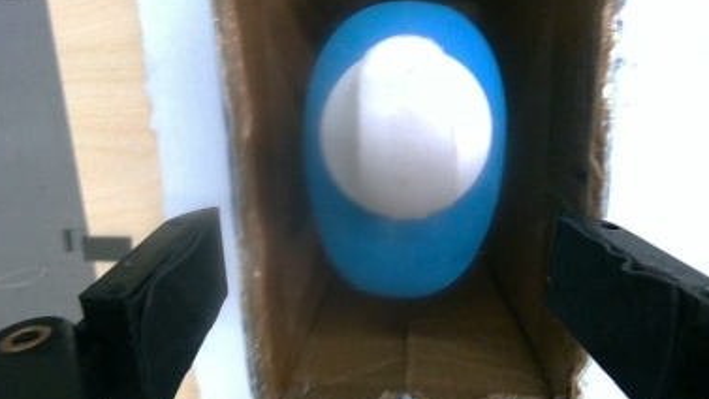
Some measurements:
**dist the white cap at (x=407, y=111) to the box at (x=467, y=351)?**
~109 millimeters

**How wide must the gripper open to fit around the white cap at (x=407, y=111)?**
~32 millimeters

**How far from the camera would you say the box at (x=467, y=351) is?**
~149 millimeters

